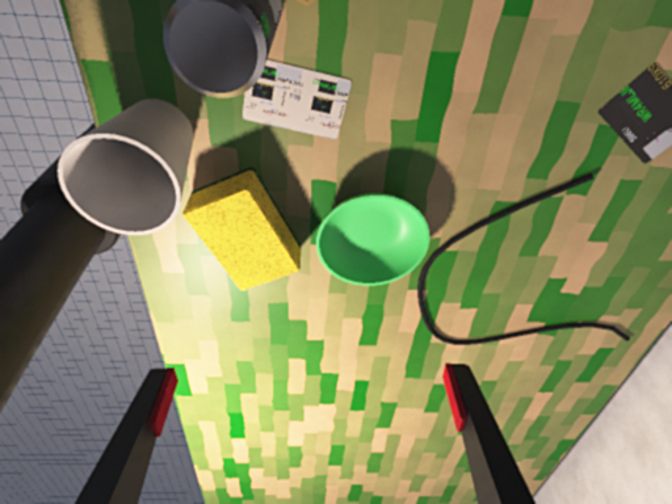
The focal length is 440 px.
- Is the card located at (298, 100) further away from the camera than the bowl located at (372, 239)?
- No.
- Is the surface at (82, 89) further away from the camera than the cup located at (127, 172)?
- Yes.
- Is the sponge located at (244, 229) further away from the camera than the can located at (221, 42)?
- Yes.
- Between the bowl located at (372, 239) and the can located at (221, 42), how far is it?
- It comes to 28.1 centimetres.
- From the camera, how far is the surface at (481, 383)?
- Looks like 65.1 centimetres.
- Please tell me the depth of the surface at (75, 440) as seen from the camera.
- Somewhere near 200.4 centimetres.
